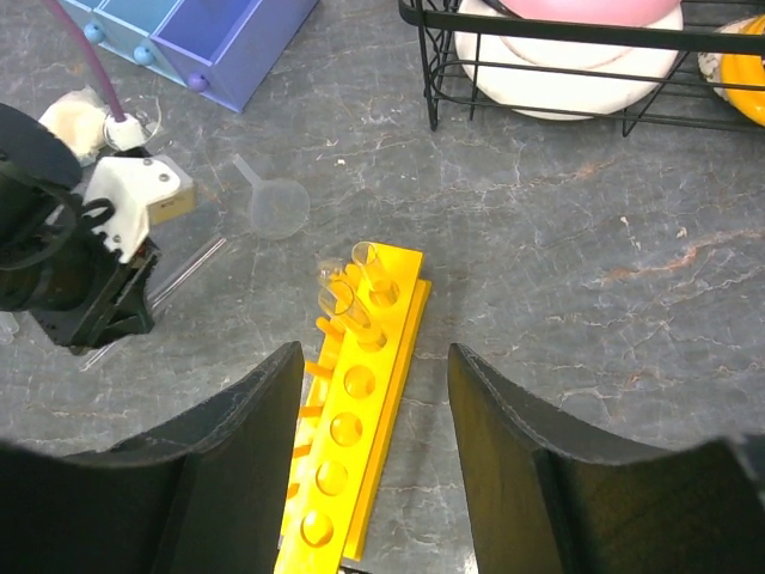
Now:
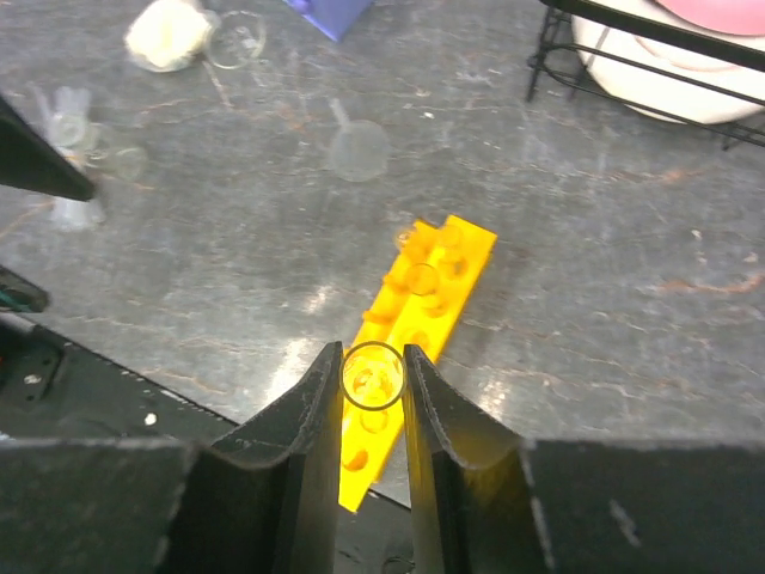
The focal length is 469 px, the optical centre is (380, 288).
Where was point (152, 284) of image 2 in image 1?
[79, 388]
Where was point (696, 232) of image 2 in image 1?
[623, 219]
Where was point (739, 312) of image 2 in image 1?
[687, 287]
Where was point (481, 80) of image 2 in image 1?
[385, 121]
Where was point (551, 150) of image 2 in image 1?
[466, 170]
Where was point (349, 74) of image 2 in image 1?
[257, 139]
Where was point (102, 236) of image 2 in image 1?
[19, 348]
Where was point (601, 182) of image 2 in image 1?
[521, 190]
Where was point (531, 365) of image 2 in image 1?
hidden
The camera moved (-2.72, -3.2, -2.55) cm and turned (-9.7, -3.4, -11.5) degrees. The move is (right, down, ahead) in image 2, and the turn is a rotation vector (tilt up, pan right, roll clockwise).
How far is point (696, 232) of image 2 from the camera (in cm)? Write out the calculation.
In image 1: (623, 219)
Lens distortion: small
Corrected for the turn = (623, 219) rotated by (9.7, 3.4, 11.5) degrees = (686, 189)
Disparity in y = 189 - 232 = -43 px
Pixels from centre = 189 - 288 = -99 px
Depth = (focal length * move down - pixels from centre * move ahead) / disparity = (469 * (-3.2) - (-99) * (-2.55)) / (-43) = (-1500.8 - 252.45) / (-43) = -1753.25 / (-43) = 40.8 cm
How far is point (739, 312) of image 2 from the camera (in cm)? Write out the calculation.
In image 1: (687, 287)
Lens distortion: small
Corrected for the turn = (687, 287) rotated by (9.7, 3.4, 11.5) degrees = (731, 273)
Disparity in y = 273 - 312 = -39 px
Pixels from centre = 273 - 288 = -15 px
Depth = (focal length * move down - pixels from centre * move ahead) / disparity = (469 * (-3.2) - (-15) * (-2.55)) / (-39) = (-1500.8 - 38.25) / (-39) = -1539.05 / (-39) = 39.5 cm
